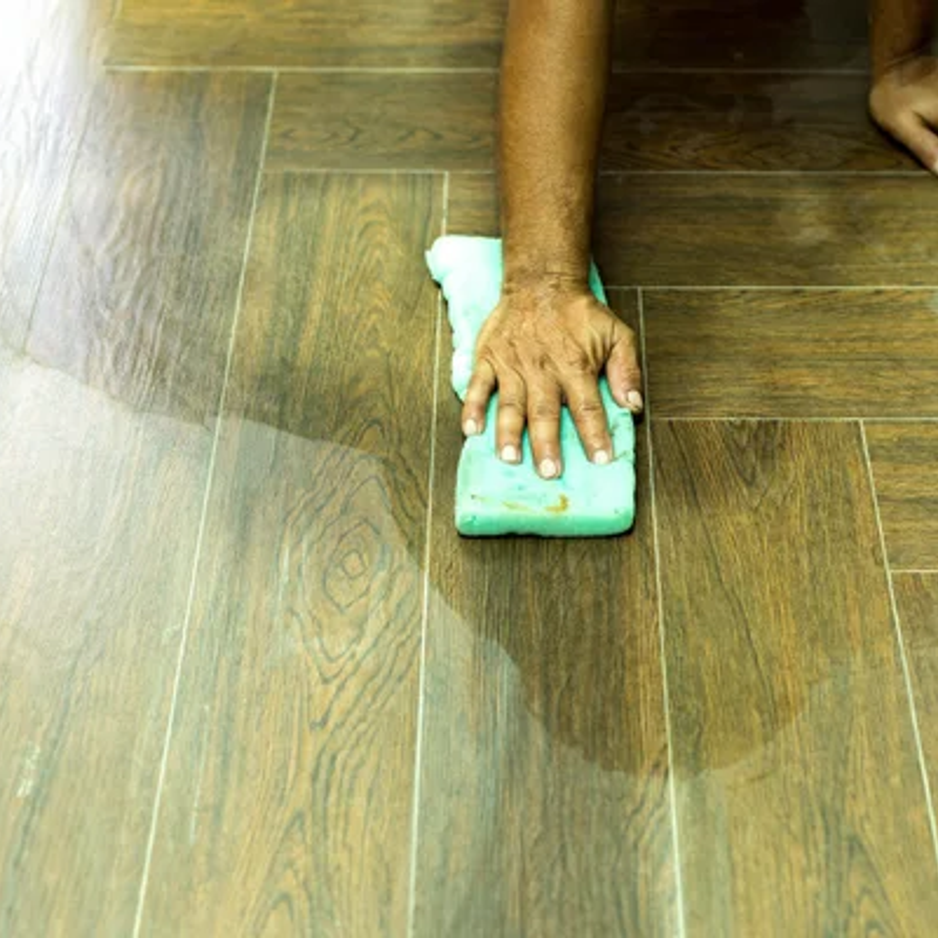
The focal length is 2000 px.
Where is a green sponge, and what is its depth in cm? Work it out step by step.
Location: (521, 481)
Edge pixels: (444, 238), (571, 535)
Size in pixels = sqrt((571 - 444)**2 + (535 - 238)**2) = 323 px
Actual size ~ 19.0 cm
Distance from the camera = focal length * actual size / size in pixels = 2000 * 19.0 / 323 = 117.6 cm
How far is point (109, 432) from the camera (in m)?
1.229
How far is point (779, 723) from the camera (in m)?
1.119
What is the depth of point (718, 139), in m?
1.394
